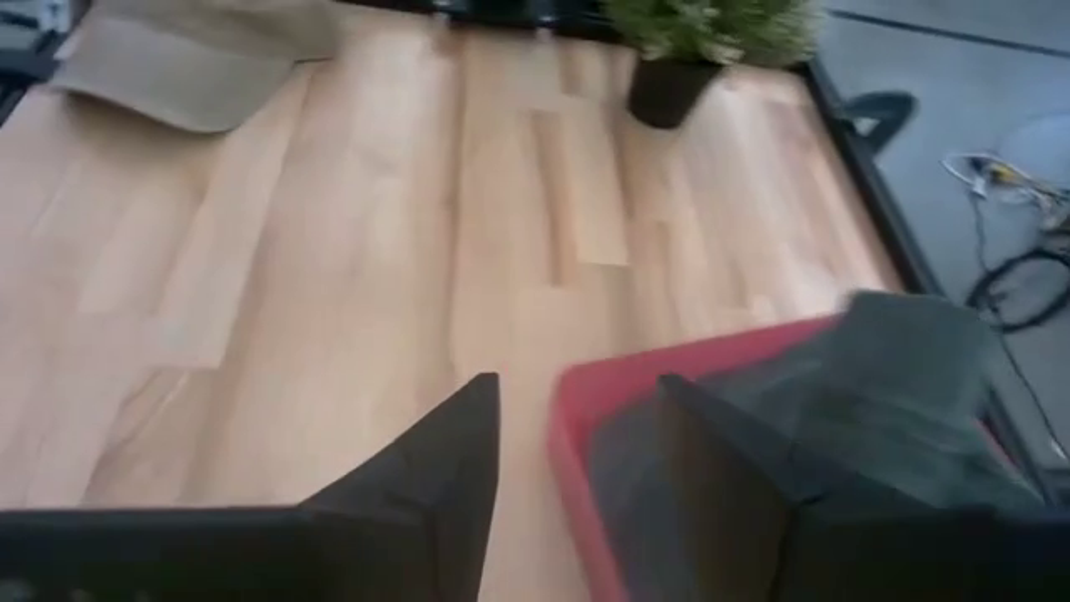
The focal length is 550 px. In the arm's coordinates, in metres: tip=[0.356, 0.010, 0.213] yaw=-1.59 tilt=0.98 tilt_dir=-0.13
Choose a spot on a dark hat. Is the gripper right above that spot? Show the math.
Dark hat: at (893, 377)
Spot straight below the gripper: (482, 574)
Gap right in the image ≈ 0.139 m
Gap up in the image ≈ 0.049 m
Image right, in the arm's axes = (cos(yaw), sin(yaw)) = (cos(-1.59), sin(-1.59)) = (-0.019, -1.000)
Image up, in the arm's axes = (-sin(yaw), cos(yaw)) = (1.000, -0.019)
Move = gap right × image right + gap up × image up = 0.139 × (-0.019, -1.000) + 0.049 × (1.000, -0.019) = (0.046, -0.140) m
Target = tip + move = (0.356, 0.010) + (0.046, -0.140) = (0.402, -0.130) m
Length of the move = √(0.046² + (-0.140)²) = 0.147 m
Lined up (within 0.02 m)? 0.147 ≥ 0.02, so no
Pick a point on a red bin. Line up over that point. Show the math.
Red bin: at (671, 362)
Spot straight below the gripper: (482, 574)
Gap right in the image ≈ 0.105 m
Gap up in the image ≈ 0.116 m
Image right, in the arm's axes = (cos(yaw), sin(yaw)) = (cos(-1.59), sin(-1.59)) = (-0.019, -1.000)
Image up, in the arm's axes = (-sin(yaw), cos(yaw)) = (1.000, -0.019)
Move = gap right × image right + gap up × image up = 0.105 × (-0.019, -1.000) + 0.116 × (1.000, -0.019) = (0.114, -0.107) m
Target = tip + move = (0.356, 0.010) + (0.114, -0.107) = (0.470, -0.097) m
Length of the move = √(0.114² + (-0.107)²) = 0.156 m
Already lined up (within 0.02 m)? 0.156 ≥ 0.02, so no
